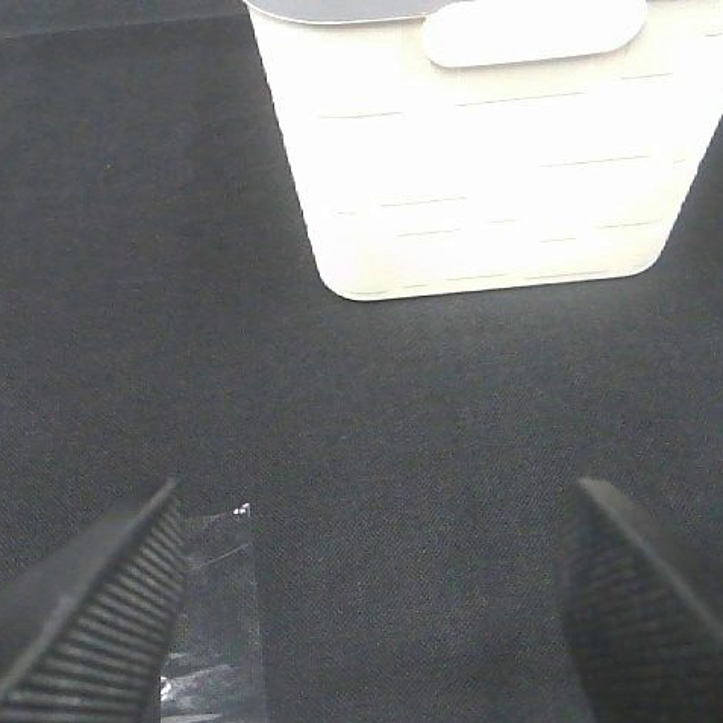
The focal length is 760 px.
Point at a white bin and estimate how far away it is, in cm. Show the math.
Location: (479, 144)
Endpoints: (287, 150), (705, 150)
Size in pixels = 705 - 287 = 418 px
True size ~ 20.9 cm
Depth = focal length * true size / size in pixels = 760 * 20.9 / 418 = 38.0 cm
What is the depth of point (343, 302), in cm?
46.5
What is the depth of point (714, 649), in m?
0.081
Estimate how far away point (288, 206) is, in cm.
52.1
